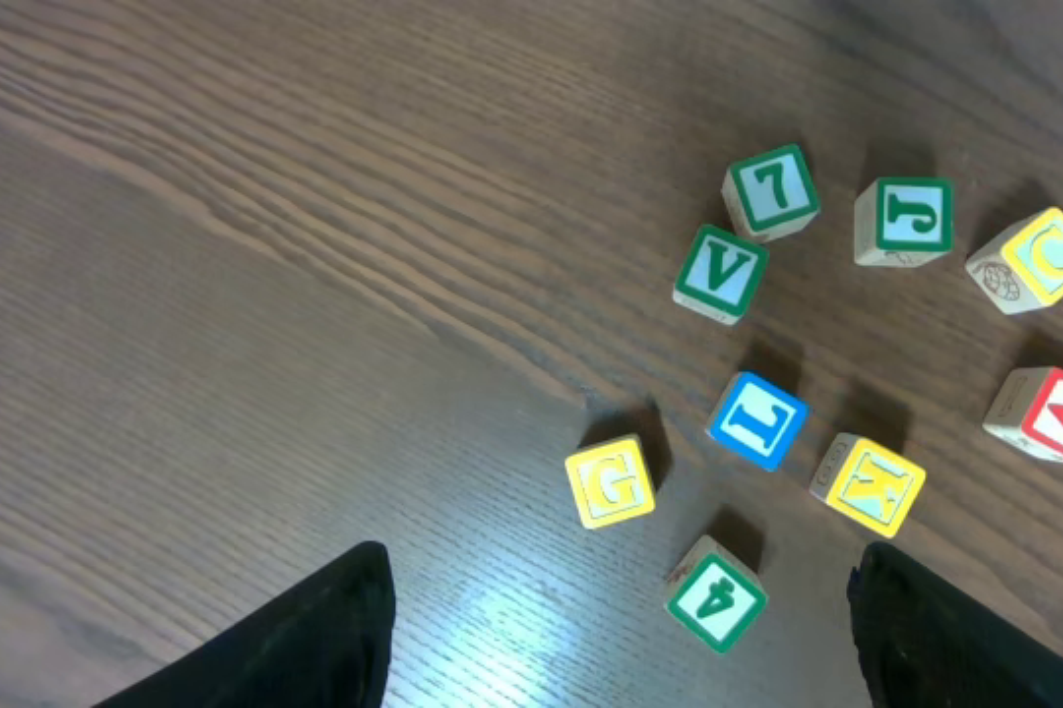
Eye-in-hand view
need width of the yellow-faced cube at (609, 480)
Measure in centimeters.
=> Roughly 3 centimeters.
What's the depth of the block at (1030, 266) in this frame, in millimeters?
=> Roughly 250 millimeters.
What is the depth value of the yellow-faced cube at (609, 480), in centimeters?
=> Roughly 26 centimeters.
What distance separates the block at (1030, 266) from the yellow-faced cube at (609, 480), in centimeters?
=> Roughly 19 centimeters.
